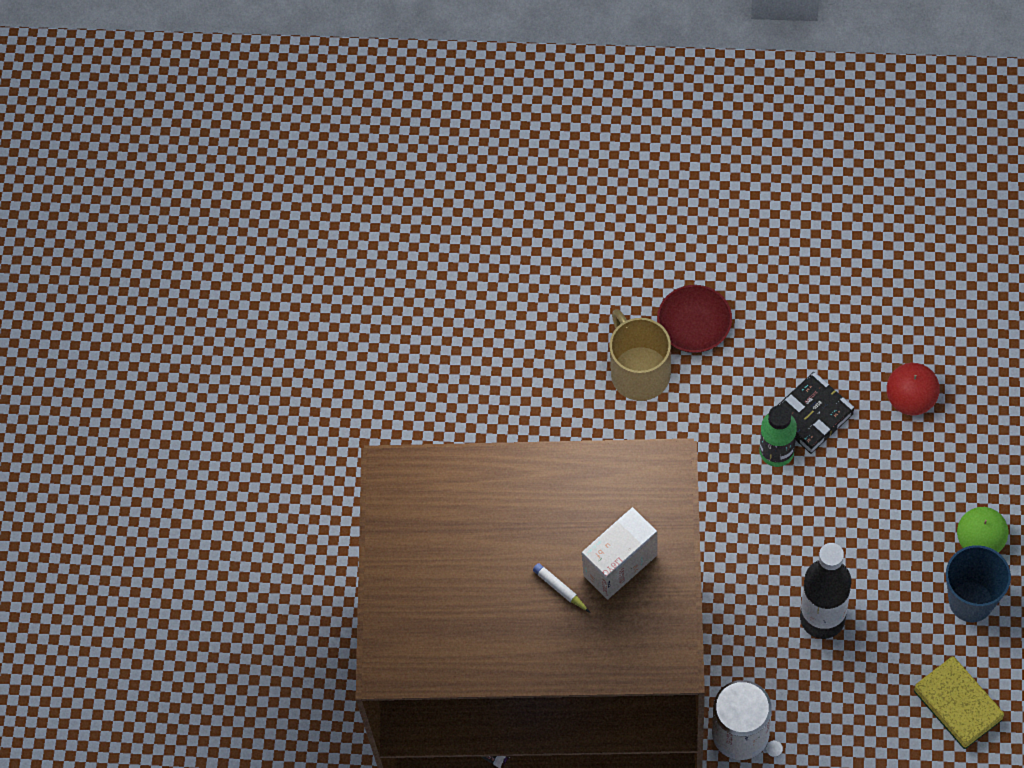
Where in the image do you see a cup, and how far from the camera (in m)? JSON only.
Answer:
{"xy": [976, 582], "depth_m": 3.747}

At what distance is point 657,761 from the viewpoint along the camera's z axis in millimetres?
3665

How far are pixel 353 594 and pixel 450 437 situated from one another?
26.0 cm

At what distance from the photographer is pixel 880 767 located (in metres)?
3.654

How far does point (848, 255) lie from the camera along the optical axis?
396.3cm

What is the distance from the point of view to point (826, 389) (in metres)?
3.850

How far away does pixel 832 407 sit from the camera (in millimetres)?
3838

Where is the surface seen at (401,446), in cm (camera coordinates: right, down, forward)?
(-13.2, 7.5, 338.3)

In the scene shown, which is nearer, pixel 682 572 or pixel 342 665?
pixel 682 572

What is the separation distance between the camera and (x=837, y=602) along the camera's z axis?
11.847ft

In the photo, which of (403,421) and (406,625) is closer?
(406,625)

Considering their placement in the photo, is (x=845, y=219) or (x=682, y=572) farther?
(x=845, y=219)

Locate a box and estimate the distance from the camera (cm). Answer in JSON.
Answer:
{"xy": [619, 553], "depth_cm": 323.0}

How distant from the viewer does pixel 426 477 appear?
336.5 centimetres

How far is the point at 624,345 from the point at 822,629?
49.1cm

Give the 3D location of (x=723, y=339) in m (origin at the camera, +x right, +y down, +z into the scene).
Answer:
(0.290, -0.061, 3.884)

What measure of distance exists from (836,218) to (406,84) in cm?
65.5

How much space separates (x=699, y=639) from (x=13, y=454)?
1.123m

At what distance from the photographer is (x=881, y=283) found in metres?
3.942
